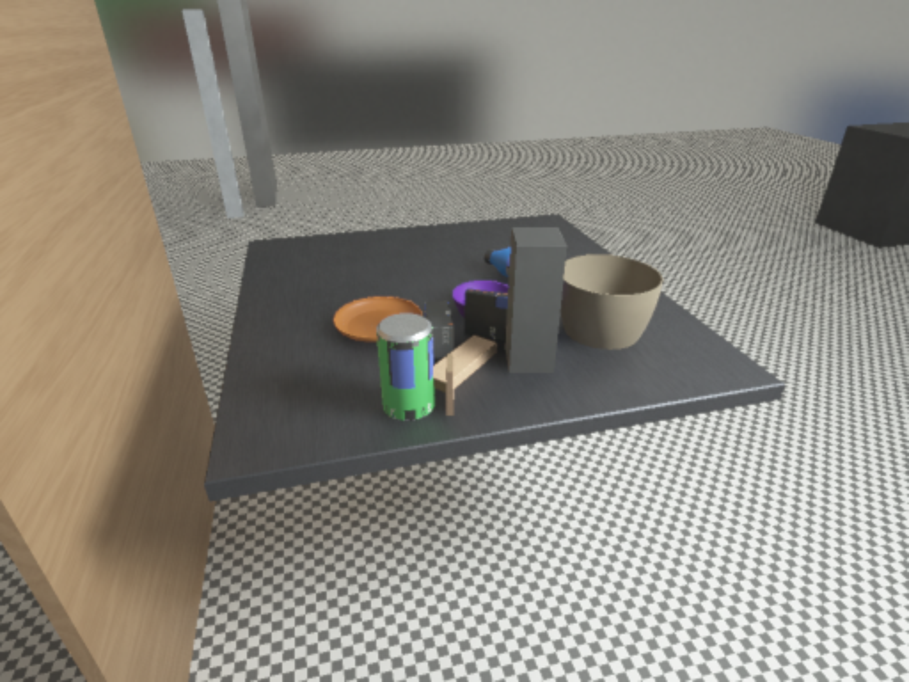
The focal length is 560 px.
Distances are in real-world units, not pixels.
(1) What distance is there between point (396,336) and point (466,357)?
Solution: 17.8 centimetres
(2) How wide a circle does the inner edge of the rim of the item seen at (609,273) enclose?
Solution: 15.0 centimetres
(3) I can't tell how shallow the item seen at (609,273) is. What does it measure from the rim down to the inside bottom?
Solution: 9.6 centimetres
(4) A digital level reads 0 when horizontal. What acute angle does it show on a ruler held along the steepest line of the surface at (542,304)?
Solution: 90°
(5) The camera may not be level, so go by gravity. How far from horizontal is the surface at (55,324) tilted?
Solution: 90°
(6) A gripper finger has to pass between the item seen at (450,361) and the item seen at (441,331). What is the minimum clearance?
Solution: 9.8 centimetres
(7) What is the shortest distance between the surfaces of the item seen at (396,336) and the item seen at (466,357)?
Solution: 1.9 centimetres
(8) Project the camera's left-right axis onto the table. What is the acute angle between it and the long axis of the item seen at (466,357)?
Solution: 56°
